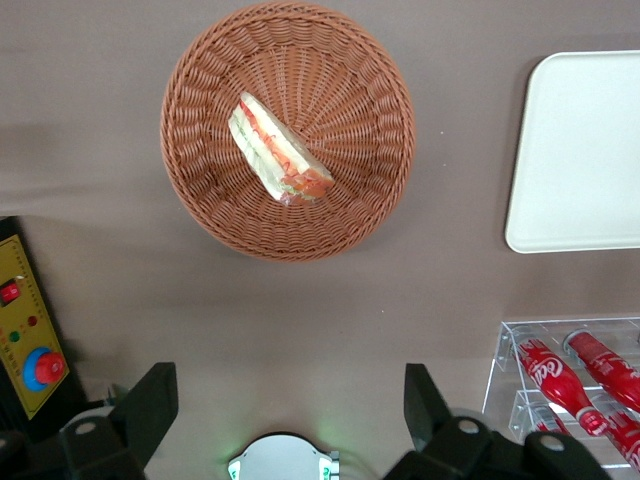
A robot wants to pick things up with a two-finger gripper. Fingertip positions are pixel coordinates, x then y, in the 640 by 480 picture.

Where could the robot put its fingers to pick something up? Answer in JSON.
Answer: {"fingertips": [[257, 184], [300, 140]]}

